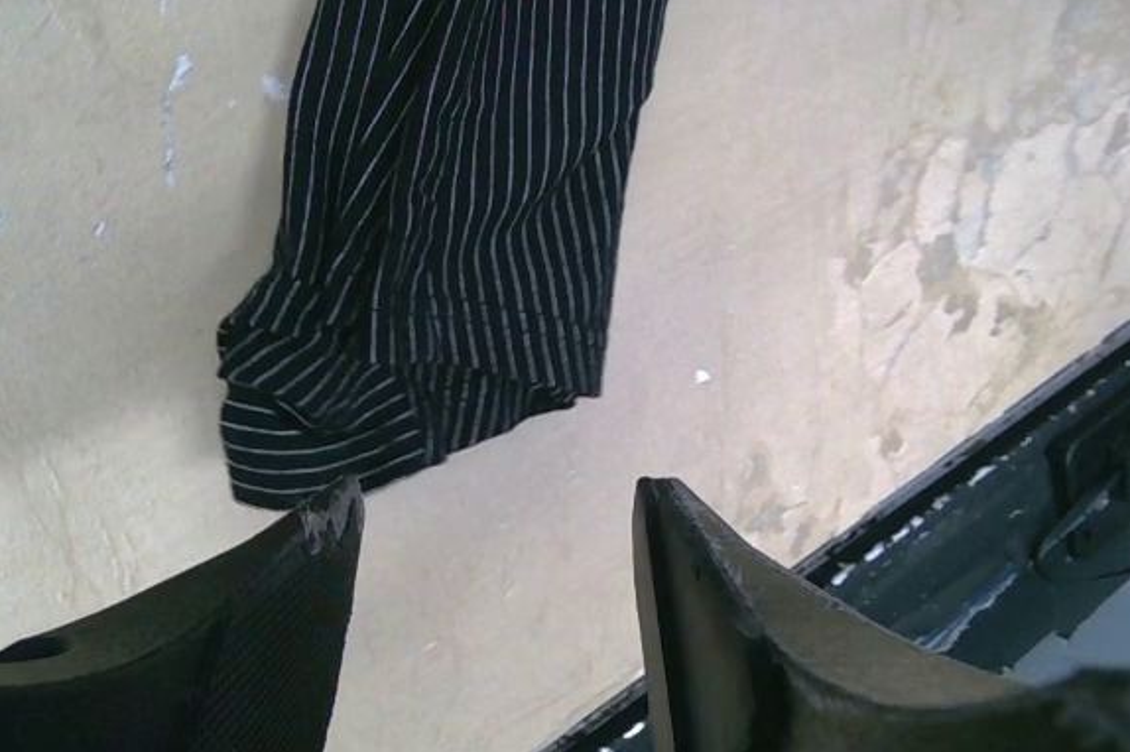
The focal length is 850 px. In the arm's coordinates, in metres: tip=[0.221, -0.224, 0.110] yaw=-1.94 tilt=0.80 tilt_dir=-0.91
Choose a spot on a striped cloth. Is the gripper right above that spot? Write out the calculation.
Striped cloth: pixel (410, 335)
Spot straight below the gripper: (379, 401)
Offset right in the picture ≈ 0.007 m
Offset up in the picture ≈ 0.017 m
Picture right, in the arm's axes = (cos(yaw), sin(yaw)) = (cos(-1.94), sin(-1.94)) = (-0.361, -0.933)
Picture up, in the arm's axes = (-sin(yaw), cos(yaw)) = (0.933, -0.361)
Move = offset right × picture right + offset up × picture up = 0.007 × (-0.361, -0.933) + 0.017 × (0.933, -0.361) = (0.013, -0.013) m
New position = tip + move = (0.221, -0.224) + (0.013, -0.013) = (0.234, -0.237) m
Length of the move = √(0.013² + (-0.013)²) = 0.018 m
Lined up (within 0.02 m)? 0.018 < 0.02, so yes
